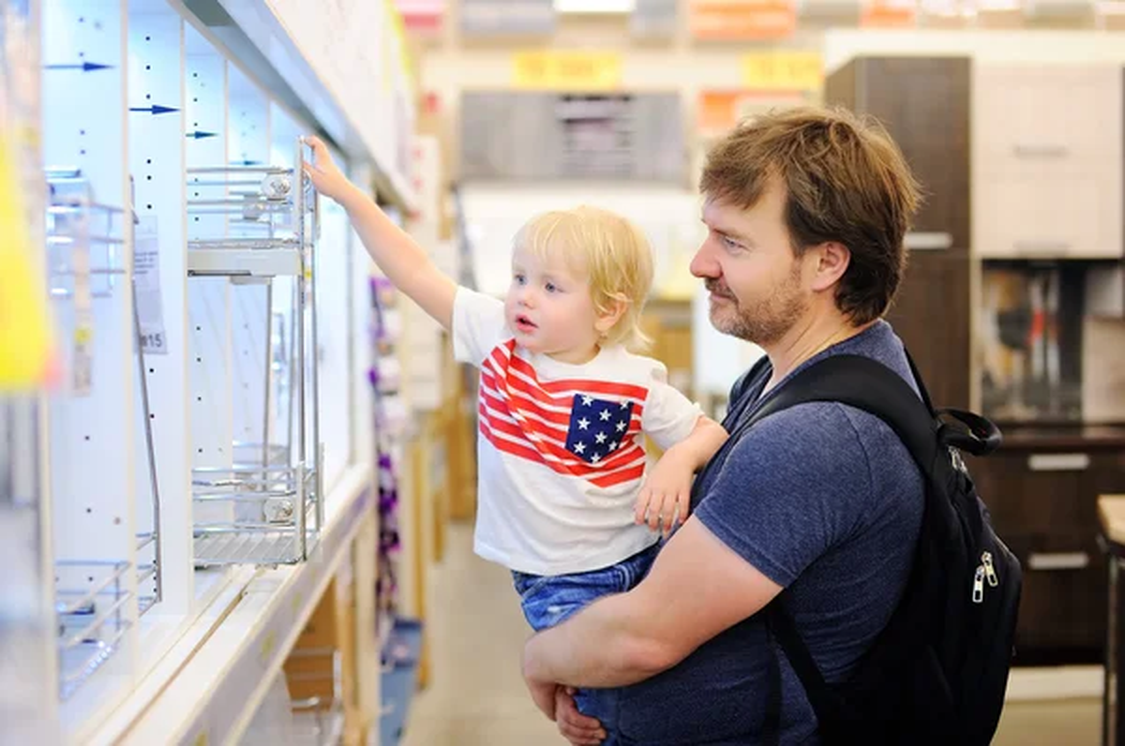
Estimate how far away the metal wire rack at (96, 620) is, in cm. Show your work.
Edges: (66, 559), (66, 699)
Physical size ≈ 14.7 cm
Apparent size = 699 - 559 = 140 px
Focal length ≈ 1110 px
Distance = focal length · physical size / apparent size = 1110 · 14.7 / 140 = 116.5 cm
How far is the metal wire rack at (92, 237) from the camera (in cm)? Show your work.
Edges: (68, 168), (70, 299)
Physical size ≈ 12.5 cm
Apparent size = √((70 - 68)² + (299 - 168)²) = 131 px
Distance = focal length · physical size / apparent size = 1110 · 12.5 / 131 = 105.9 cm
